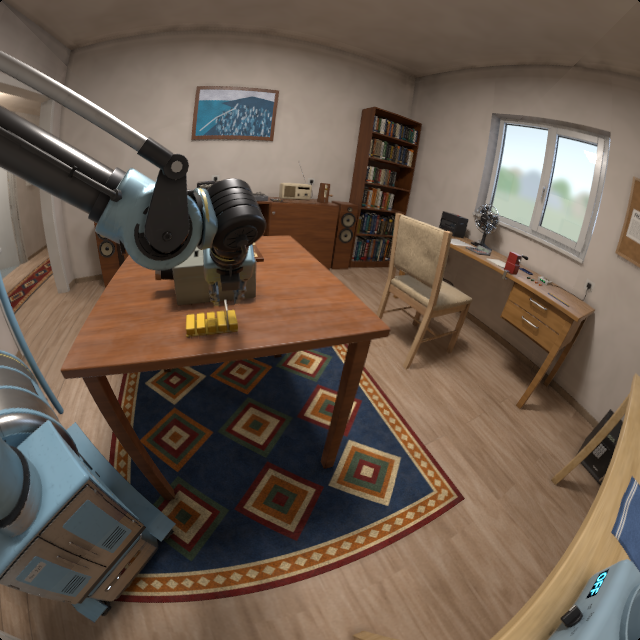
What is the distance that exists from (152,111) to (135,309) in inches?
99.48

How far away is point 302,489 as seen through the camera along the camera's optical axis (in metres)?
0.963

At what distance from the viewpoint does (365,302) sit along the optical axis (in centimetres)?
250.3

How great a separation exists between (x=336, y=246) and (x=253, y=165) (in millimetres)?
1288

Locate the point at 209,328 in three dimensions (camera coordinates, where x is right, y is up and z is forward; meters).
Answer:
(-0.241, -0.019, 0.559)

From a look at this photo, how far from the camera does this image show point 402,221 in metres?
1.532

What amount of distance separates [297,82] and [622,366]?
12.610ft

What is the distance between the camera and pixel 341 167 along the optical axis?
9.169ft

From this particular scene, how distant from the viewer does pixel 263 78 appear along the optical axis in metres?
1.937

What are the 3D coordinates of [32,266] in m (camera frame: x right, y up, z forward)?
(-4.579, 0.852, 2.514)

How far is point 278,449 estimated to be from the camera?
1120 millimetres

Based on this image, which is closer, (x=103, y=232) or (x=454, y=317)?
(x=103, y=232)

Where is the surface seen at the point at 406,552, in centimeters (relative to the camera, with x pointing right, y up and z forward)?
(33.2, -89.2, 73.6)

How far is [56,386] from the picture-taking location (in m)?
1.085

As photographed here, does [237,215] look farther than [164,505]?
No

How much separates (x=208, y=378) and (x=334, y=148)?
2685 millimetres

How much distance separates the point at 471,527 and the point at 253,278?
4.296 feet

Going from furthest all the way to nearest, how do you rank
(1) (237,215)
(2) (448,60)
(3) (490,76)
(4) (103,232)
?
(2) (448,60)
(3) (490,76)
(1) (237,215)
(4) (103,232)

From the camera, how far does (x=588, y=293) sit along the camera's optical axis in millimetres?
1312

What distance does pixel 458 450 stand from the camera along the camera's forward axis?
3.859 feet

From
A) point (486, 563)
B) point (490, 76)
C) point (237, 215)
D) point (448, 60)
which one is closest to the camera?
point (237, 215)

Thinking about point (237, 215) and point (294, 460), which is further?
point (294, 460)

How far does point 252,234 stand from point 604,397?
8.156ft
